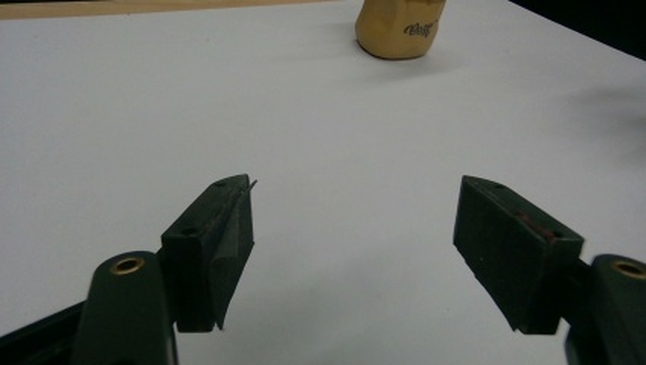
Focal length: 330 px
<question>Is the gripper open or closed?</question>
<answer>The gripper is open.</answer>
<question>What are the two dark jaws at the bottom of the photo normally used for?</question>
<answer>Gripping and holding objects</answer>
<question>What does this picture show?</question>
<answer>Two dark gripper fingers reach over a white surface, with a tan object bearing dark writing partly visible at the top.</answer>
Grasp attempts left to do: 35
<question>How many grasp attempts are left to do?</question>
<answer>There are 35 grasp attempts left to do.</answer>
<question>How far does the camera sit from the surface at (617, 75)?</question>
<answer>405mm, roughly.</answer>
